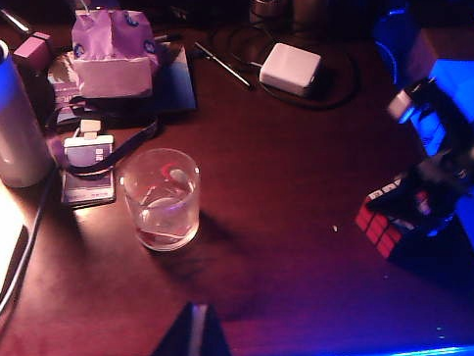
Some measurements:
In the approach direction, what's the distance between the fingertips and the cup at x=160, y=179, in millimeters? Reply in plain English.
In the gripper's forward direction, the gap from the tips to the cup at x=160, y=179 measures 356 mm.
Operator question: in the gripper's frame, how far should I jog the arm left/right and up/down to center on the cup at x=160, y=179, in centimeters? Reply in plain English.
In the tool frame, pointing the fingers straight at the cup at x=160, y=179 calls for a shift of 8.8 cm to the left and 21.7 cm down.
